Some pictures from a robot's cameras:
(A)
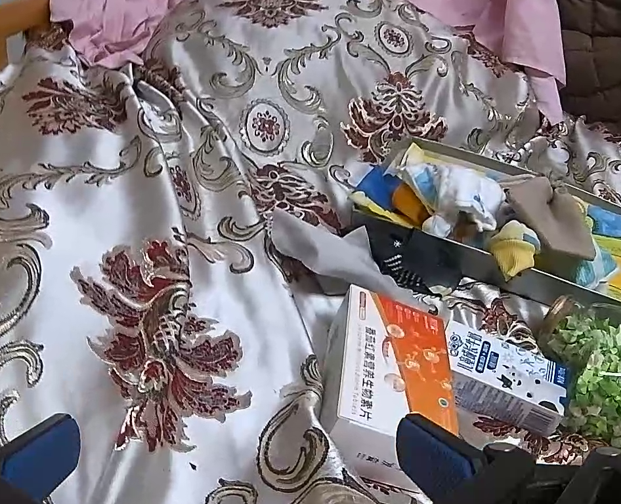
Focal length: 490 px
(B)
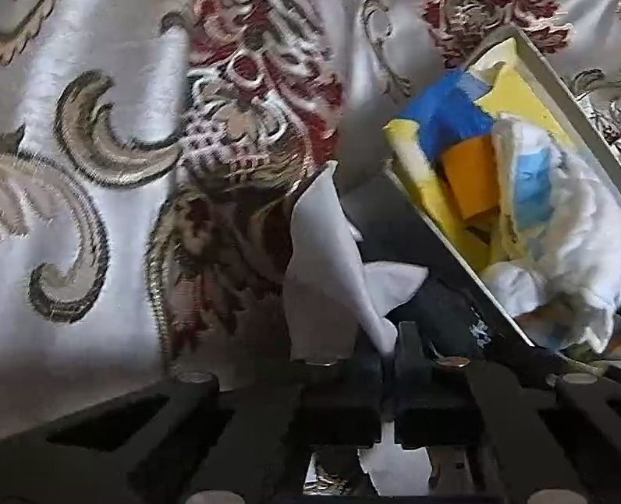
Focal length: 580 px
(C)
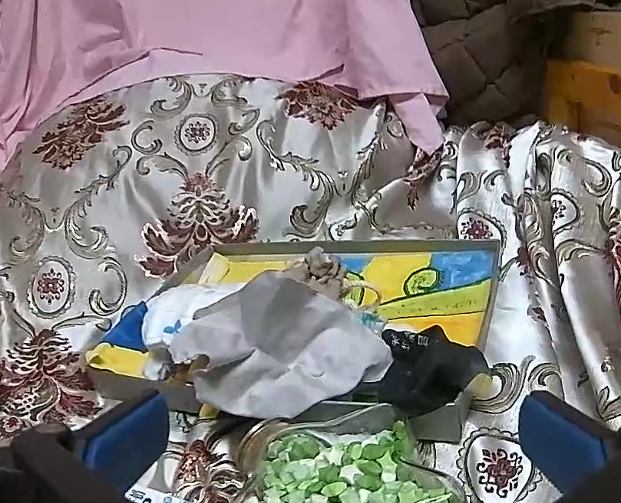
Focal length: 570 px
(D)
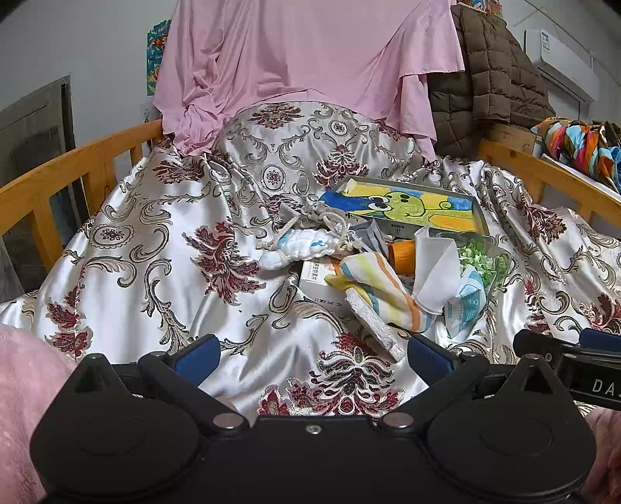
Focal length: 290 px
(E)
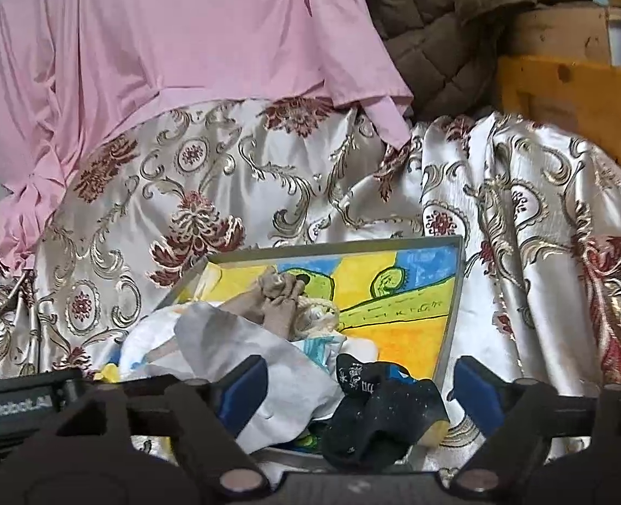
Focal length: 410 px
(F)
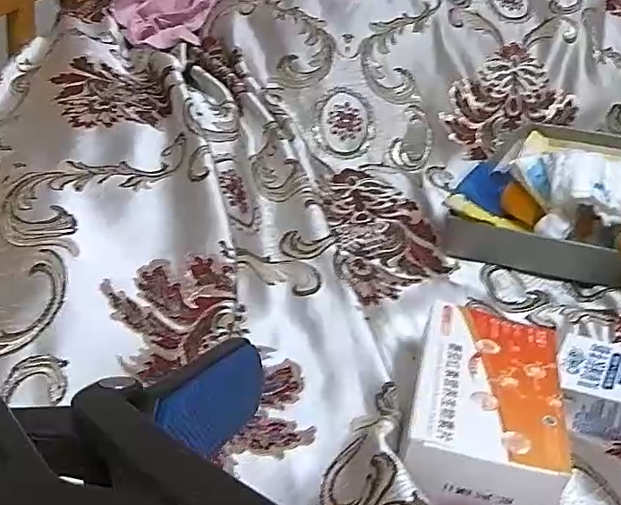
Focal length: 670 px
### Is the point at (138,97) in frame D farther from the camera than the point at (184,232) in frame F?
yep

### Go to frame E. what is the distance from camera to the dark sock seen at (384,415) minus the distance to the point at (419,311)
roughly -0.151 m

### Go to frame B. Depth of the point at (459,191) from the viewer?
roughly 0.308 m

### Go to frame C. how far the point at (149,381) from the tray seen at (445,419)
roughly 0.247 m

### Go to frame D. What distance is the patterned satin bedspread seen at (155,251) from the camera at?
roughly 0.314 m

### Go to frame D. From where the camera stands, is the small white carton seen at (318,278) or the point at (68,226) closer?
the small white carton seen at (318,278)

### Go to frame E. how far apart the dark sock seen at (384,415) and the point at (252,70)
roughly 0.866 m

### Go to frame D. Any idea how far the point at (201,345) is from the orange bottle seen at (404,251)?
roughly 0.335 m

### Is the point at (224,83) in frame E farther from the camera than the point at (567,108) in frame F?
yep

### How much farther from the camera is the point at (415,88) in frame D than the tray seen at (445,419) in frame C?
0.471 m

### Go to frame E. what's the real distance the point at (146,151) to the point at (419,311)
roughly 0.535 m

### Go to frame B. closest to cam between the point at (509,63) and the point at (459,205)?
the point at (459,205)

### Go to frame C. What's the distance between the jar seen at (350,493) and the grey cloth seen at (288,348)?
roughly 0.128 m

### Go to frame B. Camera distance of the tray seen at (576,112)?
roughly 0.423 m

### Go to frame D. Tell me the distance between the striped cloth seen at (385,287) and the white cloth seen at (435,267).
roughly 0.061 m

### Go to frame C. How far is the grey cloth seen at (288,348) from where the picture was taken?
roughly 0.406 m

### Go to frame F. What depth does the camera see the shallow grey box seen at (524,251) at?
roughly 0.497 m

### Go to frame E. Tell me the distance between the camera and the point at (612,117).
roughly 0.334 m

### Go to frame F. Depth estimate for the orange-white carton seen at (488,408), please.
roughly 0.303 m

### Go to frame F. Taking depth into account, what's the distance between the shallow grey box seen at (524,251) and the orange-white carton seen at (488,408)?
roughly 0.223 m

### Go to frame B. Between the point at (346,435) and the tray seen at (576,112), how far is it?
roughly 0.407 m

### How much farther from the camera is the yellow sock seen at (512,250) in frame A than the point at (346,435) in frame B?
0.314 m

